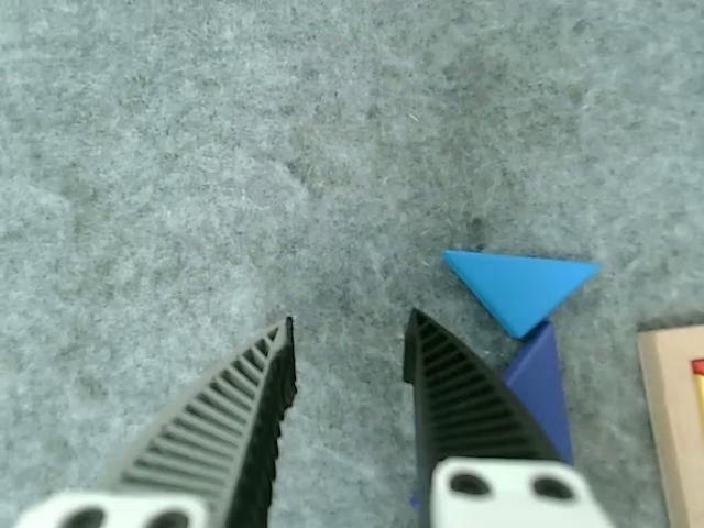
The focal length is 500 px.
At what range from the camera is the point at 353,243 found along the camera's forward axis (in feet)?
0.522

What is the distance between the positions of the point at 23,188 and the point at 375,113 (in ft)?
0.381

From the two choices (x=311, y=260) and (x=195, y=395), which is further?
(x=311, y=260)

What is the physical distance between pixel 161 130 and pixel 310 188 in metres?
0.053

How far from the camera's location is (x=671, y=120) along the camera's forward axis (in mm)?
170

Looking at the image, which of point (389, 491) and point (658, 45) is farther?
point (658, 45)

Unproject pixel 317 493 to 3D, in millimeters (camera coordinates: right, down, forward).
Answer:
(-10, 66, 146)

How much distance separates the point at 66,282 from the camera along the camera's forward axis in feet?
0.505

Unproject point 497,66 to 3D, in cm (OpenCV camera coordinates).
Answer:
(5.1, -6.9, 17.2)

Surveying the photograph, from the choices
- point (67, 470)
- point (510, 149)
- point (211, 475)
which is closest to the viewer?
point (211, 475)

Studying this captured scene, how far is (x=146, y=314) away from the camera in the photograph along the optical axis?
153 millimetres

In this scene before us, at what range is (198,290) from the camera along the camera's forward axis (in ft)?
0.508

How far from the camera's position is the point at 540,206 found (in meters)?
0.164

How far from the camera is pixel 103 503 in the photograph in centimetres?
7.0

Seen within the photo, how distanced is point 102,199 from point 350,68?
3.63 inches

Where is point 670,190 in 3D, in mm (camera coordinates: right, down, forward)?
(107, -25, 166)

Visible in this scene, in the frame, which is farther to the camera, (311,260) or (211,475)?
(311,260)

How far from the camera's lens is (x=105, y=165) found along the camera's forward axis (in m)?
0.162

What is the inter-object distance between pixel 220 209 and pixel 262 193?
1.4 cm

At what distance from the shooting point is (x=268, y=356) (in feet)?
0.364

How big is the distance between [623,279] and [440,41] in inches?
3.97

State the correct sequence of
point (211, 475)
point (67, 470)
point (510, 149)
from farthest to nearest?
point (510, 149), point (67, 470), point (211, 475)

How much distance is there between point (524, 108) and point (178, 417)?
14.5 centimetres
